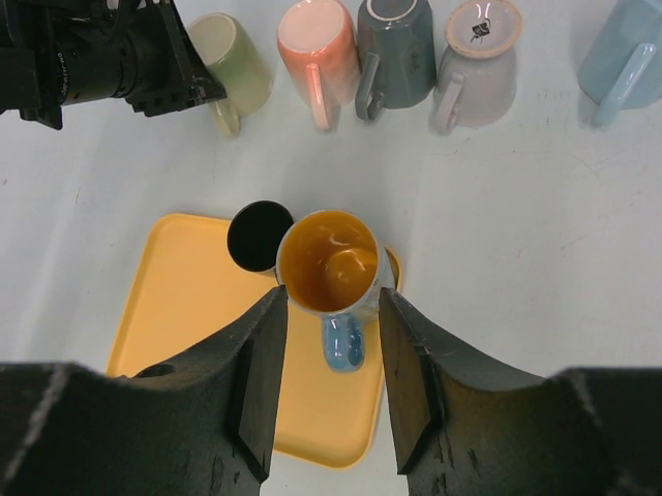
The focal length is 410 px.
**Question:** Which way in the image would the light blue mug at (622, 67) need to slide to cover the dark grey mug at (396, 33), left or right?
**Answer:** left

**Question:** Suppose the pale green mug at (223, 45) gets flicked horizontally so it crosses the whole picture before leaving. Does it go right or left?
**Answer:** right

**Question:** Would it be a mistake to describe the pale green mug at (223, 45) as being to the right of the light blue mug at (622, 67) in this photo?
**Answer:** yes

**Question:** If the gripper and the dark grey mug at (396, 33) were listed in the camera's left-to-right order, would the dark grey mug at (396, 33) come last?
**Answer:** yes

